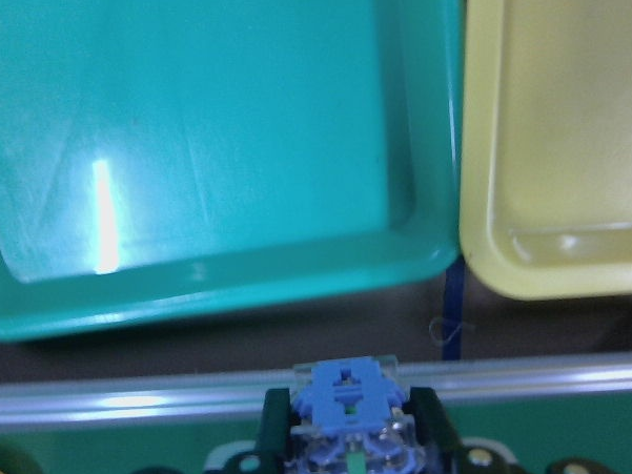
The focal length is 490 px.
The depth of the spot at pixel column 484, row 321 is 26 centimetres.
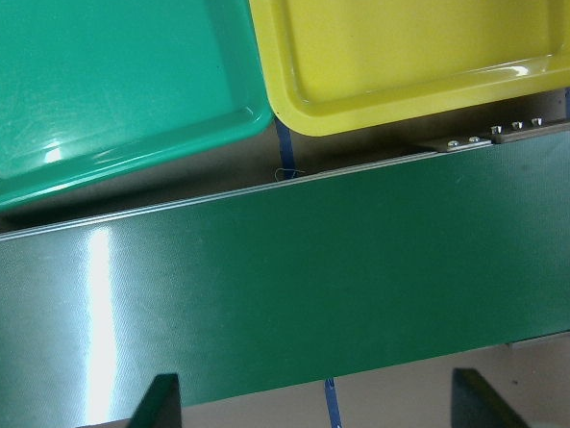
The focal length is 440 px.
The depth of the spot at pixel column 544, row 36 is 35 centimetres.
